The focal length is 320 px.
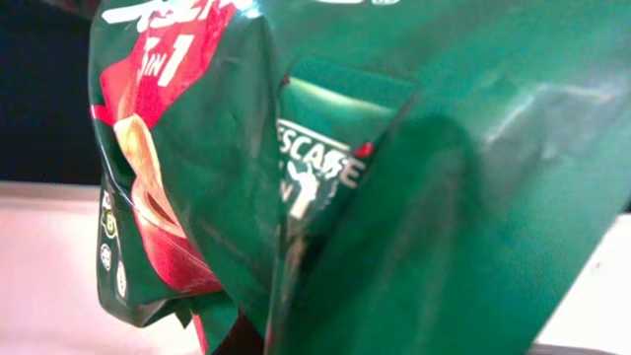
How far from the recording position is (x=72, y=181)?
53.6 centimetres

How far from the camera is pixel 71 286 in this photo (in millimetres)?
528

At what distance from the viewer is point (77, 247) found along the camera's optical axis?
0.516 meters

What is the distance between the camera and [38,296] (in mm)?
540

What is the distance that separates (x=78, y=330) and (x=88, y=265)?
121 mm

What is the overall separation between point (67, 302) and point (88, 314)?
4.1 cm

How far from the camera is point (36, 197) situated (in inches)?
20.78

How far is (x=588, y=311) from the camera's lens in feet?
1.366

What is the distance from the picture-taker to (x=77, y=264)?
20.50 inches

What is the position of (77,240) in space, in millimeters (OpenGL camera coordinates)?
(-389, -100, -515)

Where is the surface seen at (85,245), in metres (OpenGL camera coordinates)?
(-0.375, -0.108, -0.514)

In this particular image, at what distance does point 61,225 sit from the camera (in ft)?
1.691

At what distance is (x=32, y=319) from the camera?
54.8 centimetres

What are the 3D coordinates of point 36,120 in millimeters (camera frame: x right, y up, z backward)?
(-471, 97, -534)

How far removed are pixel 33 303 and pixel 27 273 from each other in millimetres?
53
